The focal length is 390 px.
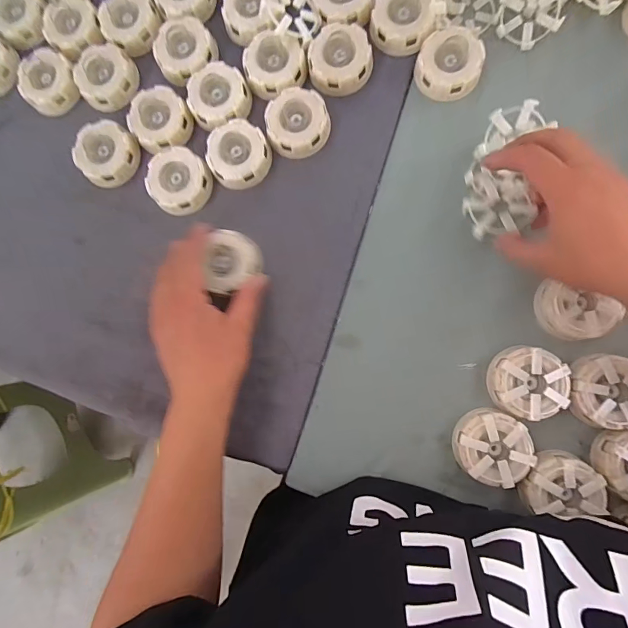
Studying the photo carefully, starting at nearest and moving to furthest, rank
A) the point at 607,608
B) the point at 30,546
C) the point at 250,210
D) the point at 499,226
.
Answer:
1. the point at 607,608
2. the point at 499,226
3. the point at 250,210
4. the point at 30,546

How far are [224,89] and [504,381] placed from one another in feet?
1.253

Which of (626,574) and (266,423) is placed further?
(266,423)

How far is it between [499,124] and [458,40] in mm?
87

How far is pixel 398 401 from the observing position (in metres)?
0.371

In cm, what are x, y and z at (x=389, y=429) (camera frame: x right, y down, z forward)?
(7.2, 10.9, 36.6)

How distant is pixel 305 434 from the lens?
37.2 centimetres

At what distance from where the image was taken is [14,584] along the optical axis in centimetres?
110.8

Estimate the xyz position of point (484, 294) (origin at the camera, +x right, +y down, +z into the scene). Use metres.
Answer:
(0.171, -0.019, 0.386)

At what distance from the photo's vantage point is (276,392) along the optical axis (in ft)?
1.229

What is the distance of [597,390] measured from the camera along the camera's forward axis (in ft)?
1.062

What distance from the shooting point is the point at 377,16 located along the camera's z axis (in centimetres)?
36.9

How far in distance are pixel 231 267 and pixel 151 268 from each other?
0.294 feet

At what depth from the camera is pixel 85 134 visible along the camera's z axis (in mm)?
383

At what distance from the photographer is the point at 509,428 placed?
1.083 ft

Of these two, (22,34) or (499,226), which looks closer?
(499,226)

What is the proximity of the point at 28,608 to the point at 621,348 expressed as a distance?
156.8cm

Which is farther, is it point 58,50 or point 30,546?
point 30,546

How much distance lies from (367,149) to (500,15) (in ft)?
0.585

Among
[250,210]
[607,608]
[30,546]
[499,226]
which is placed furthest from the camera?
[30,546]

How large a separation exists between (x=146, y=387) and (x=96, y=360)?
0.192ft

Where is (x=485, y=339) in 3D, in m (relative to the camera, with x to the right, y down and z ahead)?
(0.168, 0.025, 0.378)

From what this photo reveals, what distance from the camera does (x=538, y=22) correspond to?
36.4 cm
